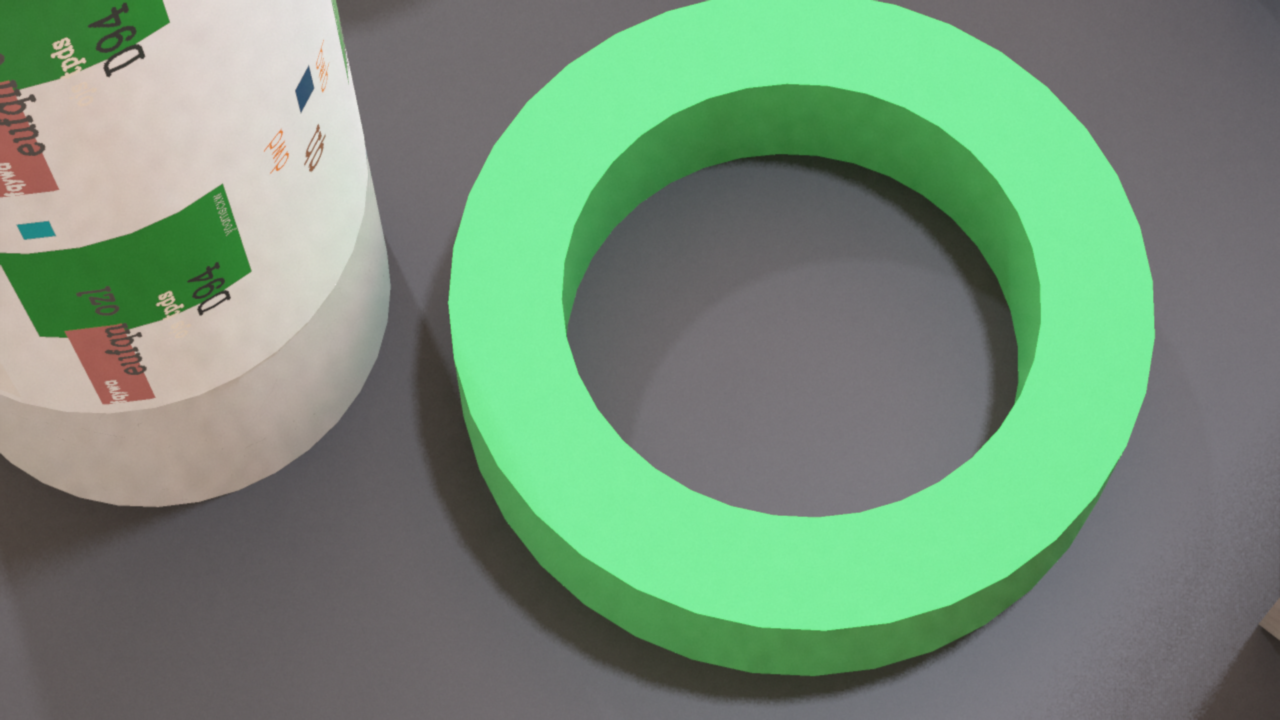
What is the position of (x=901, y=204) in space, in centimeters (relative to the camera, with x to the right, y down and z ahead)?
(4.5, -2.7, 41.4)

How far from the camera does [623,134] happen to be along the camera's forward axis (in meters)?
0.392

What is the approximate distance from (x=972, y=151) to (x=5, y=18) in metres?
0.181

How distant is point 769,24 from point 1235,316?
0.093 meters

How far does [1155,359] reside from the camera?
402 millimetres

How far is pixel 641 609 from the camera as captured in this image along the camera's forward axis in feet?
1.209

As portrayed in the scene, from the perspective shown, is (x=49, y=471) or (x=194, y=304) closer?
(x=194, y=304)

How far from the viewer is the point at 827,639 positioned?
362mm

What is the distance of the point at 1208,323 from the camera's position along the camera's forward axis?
40.5 cm

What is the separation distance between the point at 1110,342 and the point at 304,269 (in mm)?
126

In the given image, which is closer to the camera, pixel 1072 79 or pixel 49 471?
pixel 49 471

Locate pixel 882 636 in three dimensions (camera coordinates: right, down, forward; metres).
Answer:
(0.037, 0.042, 0.365)

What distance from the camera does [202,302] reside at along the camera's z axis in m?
0.332

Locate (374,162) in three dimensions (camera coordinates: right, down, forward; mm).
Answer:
(-46, -34, 417)

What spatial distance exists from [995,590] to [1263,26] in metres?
0.127

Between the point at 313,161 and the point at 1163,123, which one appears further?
the point at 1163,123

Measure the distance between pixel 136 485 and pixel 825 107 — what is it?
12.9cm

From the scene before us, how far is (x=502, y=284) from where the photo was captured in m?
0.381

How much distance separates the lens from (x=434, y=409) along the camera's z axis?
1.306ft

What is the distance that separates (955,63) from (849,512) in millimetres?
76

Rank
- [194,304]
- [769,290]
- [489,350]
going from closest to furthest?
1. [194,304]
2. [489,350]
3. [769,290]

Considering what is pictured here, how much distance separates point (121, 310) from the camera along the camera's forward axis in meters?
0.324

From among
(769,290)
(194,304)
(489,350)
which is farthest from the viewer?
(769,290)
